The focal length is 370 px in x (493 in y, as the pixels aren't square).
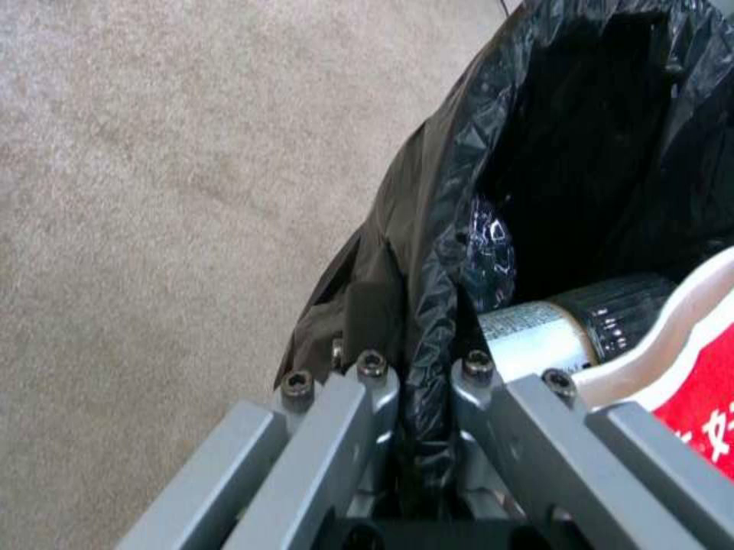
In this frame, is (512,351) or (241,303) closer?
(512,351)

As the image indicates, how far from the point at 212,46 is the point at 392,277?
1.693 ft

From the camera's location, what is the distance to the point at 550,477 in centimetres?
7.0

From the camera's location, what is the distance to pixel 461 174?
102mm

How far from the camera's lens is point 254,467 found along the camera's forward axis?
0.246 ft

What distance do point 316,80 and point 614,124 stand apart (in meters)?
0.521

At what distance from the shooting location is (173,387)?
375mm

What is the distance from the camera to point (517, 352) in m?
0.143

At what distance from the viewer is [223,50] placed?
20.64 inches

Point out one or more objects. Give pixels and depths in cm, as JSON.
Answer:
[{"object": "plastic bottle", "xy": [566, 328], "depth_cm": 14.9}]

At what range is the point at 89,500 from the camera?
1.048 ft

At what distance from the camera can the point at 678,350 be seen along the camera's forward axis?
0.125 meters

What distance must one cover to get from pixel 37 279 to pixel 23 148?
0.104 metres

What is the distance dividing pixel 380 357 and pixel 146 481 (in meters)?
0.349

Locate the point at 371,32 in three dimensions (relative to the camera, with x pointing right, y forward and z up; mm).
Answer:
(10, 728, 353)

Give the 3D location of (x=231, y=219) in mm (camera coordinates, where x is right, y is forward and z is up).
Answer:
(-166, 459, 50)

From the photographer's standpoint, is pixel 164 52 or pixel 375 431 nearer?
pixel 375 431

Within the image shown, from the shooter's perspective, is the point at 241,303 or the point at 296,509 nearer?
the point at 296,509
